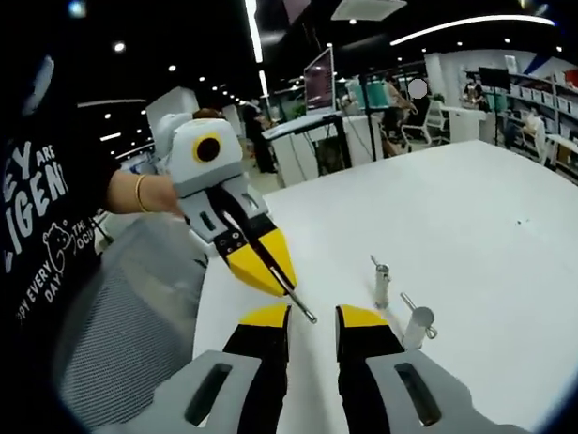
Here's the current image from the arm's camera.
Operator: I want the one farther from the camera, the spot at pixel 273,111 or the spot at pixel 278,179.
[A] the spot at pixel 278,179
[B] the spot at pixel 273,111
Robot: B
Operator: I want the one farther from the camera, the spot at pixel 357,124 or the spot at pixel 154,112.
[A] the spot at pixel 154,112
[B] the spot at pixel 357,124
Robot: A
Operator: I want the one farther from the camera, the spot at pixel 174,248 or the spot at pixel 308,382.
[A] the spot at pixel 174,248
[B] the spot at pixel 308,382
Robot: A
Operator: I'm checking: the spot at pixel 172,241 further than 60 cm from the camera?
[A] Yes
[B] No
Robot: B
Operator: distance the spot at pixel 357,124 and the spot at pixel 278,179
[A] 171 cm
[B] 38 cm
[C] 80 cm
Robot: A
Operator: Estimate the true distance between the spot at pixel 308,382 and the spot at pixel 154,112.
[A] 467 cm
[B] 1216 cm
[C] 1962 cm
[D] 753 cm
Robot: A
Operator: The spot at pixel 273,111 and the spot at pixel 172,241: distance?
[A] 476 cm
[B] 295 cm
Robot: A
